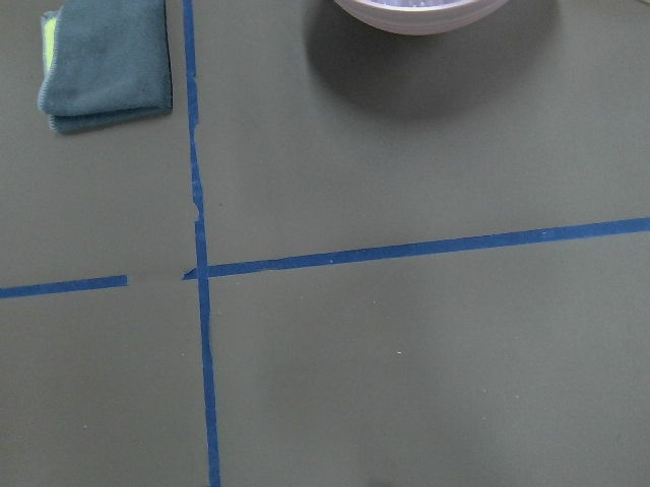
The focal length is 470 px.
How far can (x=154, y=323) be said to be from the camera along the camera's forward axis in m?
0.409

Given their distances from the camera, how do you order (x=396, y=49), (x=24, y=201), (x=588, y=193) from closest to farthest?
(x=588, y=193) → (x=396, y=49) → (x=24, y=201)

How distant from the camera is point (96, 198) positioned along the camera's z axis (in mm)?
430

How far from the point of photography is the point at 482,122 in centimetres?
37.1

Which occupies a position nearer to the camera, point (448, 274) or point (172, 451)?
point (448, 274)

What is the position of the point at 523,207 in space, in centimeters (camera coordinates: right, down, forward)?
(15.1, -2.6, 35.9)

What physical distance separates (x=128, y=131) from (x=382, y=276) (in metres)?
0.266

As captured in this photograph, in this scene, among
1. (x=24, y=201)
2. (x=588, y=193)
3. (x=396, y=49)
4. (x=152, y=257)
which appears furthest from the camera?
(x=24, y=201)

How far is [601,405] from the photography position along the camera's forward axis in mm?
337

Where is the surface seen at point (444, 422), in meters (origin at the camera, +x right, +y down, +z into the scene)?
(0.090, 0.137, 0.356)

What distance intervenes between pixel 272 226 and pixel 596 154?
25.8cm

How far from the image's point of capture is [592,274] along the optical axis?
34.6 centimetres

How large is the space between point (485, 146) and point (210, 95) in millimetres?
239

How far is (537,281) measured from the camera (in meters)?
0.353

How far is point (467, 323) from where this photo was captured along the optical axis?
1.180 feet

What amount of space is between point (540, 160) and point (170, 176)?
309mm

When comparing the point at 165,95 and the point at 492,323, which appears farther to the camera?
the point at 165,95

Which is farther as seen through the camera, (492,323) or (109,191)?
(109,191)

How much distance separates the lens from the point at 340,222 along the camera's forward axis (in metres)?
0.385

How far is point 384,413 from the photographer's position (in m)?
0.365

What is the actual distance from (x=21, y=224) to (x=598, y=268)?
500mm

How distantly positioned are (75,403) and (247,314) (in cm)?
17.9

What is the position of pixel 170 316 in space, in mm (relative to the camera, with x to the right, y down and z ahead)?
(-135, 64, 407)
